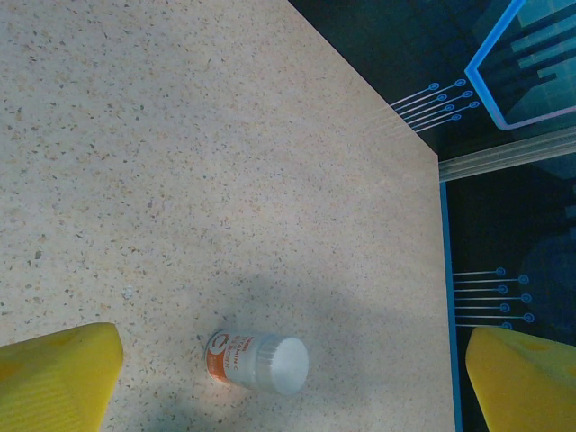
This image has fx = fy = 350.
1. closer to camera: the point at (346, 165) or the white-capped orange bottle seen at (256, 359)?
white-capped orange bottle seen at (256, 359)
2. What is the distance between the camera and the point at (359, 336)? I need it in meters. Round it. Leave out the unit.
0.47
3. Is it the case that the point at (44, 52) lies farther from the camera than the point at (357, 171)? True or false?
False.
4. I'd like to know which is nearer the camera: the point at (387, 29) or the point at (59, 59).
point at (59, 59)
